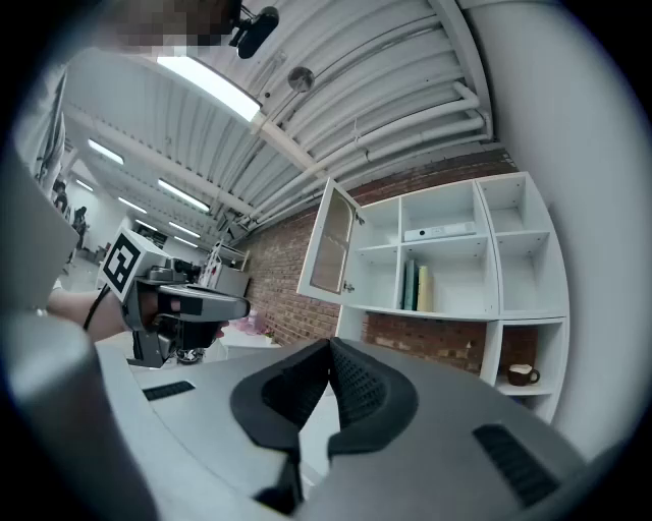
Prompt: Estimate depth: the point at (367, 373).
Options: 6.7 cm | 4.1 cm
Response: 6.7 cm

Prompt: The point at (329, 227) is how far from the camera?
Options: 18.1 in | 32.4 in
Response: 32.4 in

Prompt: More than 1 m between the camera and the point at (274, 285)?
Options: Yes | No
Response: Yes

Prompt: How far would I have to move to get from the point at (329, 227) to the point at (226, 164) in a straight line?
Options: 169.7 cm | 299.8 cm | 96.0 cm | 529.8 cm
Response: 299.8 cm

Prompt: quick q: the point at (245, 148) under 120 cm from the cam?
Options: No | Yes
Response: No

